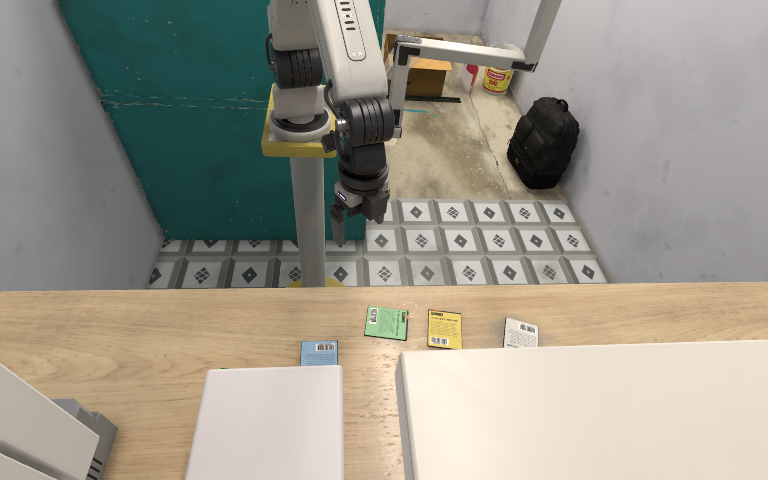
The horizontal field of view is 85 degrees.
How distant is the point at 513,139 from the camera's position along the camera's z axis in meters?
2.544

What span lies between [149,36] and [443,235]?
147.9 centimetres

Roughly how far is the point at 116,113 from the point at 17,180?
505 mm

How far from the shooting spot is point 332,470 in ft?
1.510

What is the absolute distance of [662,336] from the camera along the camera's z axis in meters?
0.790

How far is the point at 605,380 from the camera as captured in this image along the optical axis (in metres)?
0.176

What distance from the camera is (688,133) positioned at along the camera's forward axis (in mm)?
1607

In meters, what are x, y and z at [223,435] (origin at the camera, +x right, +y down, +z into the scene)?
(-0.182, 0.221, 0.473)

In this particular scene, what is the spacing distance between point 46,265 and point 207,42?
80.6 centimetres

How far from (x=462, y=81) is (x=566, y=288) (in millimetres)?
2652

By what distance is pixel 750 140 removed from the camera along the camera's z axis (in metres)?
1.369

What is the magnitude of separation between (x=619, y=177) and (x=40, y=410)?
2260 millimetres

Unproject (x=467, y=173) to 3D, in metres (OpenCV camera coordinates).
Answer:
(0.503, -0.400, 2.517)

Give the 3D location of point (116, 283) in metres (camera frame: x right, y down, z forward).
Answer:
(-0.988, 0.161, 1.543)

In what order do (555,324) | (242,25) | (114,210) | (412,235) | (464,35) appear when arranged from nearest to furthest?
(555,324) → (242,25) → (114,210) → (412,235) → (464,35)

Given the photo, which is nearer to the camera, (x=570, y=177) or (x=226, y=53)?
(x=226, y=53)

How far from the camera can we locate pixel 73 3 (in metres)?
1.202

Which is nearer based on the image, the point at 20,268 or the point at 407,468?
the point at 407,468

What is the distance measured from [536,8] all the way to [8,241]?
3066 millimetres

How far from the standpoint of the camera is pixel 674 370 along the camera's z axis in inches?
7.19

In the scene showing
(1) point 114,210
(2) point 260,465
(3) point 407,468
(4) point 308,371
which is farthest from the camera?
(1) point 114,210

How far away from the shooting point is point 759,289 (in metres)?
0.892
